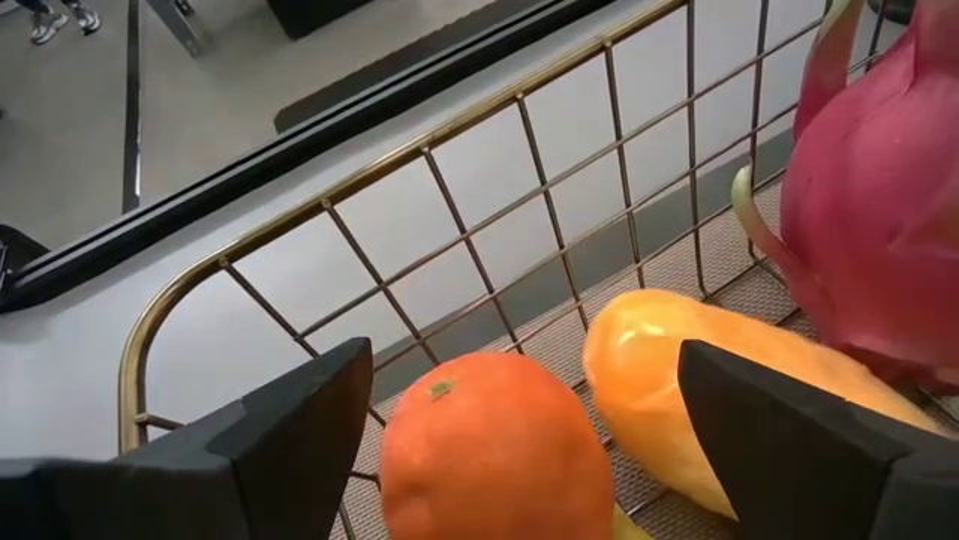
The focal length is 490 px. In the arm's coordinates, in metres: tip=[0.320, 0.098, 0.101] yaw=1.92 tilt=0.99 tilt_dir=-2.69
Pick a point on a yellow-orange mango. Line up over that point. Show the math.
Yellow-orange mango: pixel (646, 375)
Going straight down, the gripper lands at: (536, 401)
Error right in the picture ≈ 0.032 m
Error up in the picture ≈ 0.009 m
Picture right, in the arm's axes = (cos(yaw), sin(yaw)) = (cos(1.92), sin(1.92)) = (-0.342, 0.940)
Picture up, in the arm's axes = (-sin(yaw), cos(yaw)) = (-0.940, -0.342)
Move = error right × picture right + error up × picture up = 0.032 × (-0.342, 0.940) + 0.009 × (-0.940, -0.342) = (-0.019, 0.027) m
Target = tip + move = (0.320, 0.098) + (-0.019, 0.027) = (0.301, 0.125) m
Length of the move = √((-0.019)² + 0.027²) = 0.033 m
Already lined up (within 0.02 m)? 0.033 ≥ 0.02, so no
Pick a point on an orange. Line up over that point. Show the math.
Orange: pixel (495, 449)
Going straight down, the gripper lands at: (536, 401)
Error right in the picture ≈ -0.011 m
Error up in the picture ≈ -0.013 m
Picture right, in the arm's axes = (cos(yaw), sin(yaw)) = (cos(1.92), sin(1.92)) = (-0.342, 0.940)
Picture up, in the arm's axes = (-sin(yaw), cos(yaw)) = (-0.940, -0.342)
Move = error right × picture right + error up × picture up = -0.011 × (-0.342, 0.940) + (-0.013) × (-0.940, -0.342) = (0.016, -0.006) m
Target = tip + move = (0.320, 0.098) + (0.016, -0.006) = (0.336, 0.092) m
Length of the move = √(0.016² + (-0.006)²) = 0.017 m
Already lined up (within 0.02 m)? 0.017 < 0.02, so yes
